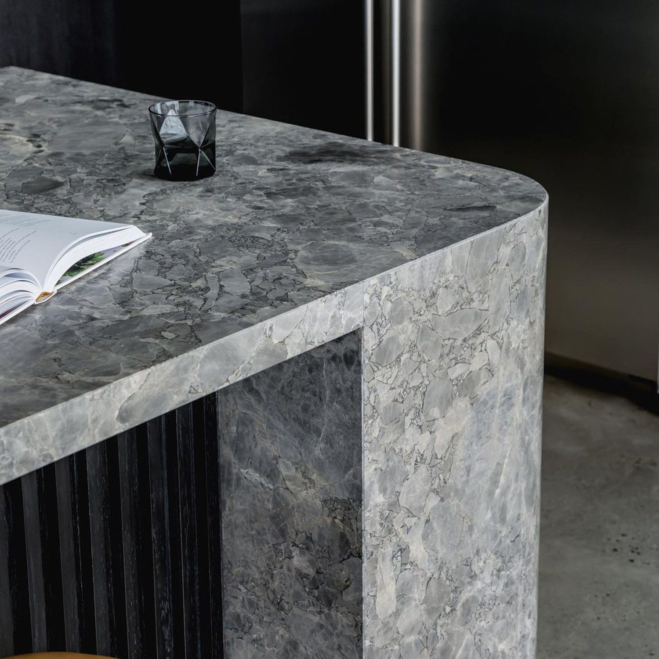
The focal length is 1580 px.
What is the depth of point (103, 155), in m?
2.066
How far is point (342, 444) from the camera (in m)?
1.723
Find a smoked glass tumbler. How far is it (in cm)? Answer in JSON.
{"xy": [183, 139], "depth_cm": 192.8}
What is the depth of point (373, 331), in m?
1.679
